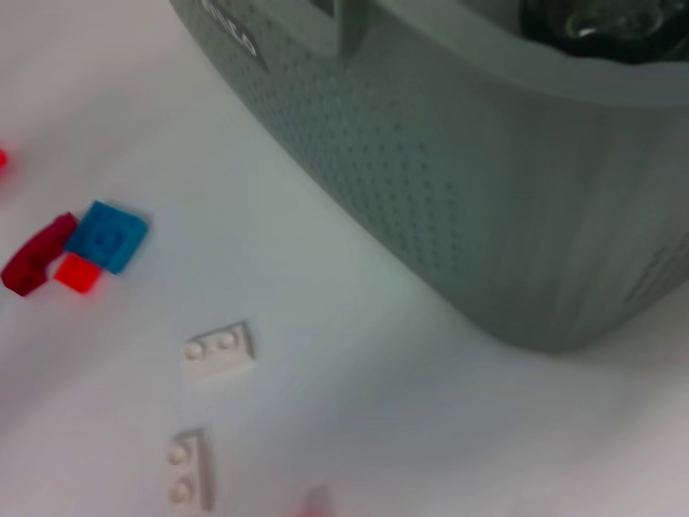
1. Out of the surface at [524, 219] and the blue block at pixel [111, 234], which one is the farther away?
the blue block at pixel [111, 234]
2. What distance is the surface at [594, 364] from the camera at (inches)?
11.0 in
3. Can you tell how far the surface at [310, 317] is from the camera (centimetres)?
31.5 cm
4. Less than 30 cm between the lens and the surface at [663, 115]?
yes
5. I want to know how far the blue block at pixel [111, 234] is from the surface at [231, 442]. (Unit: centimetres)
13.0 cm
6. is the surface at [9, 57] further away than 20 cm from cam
yes
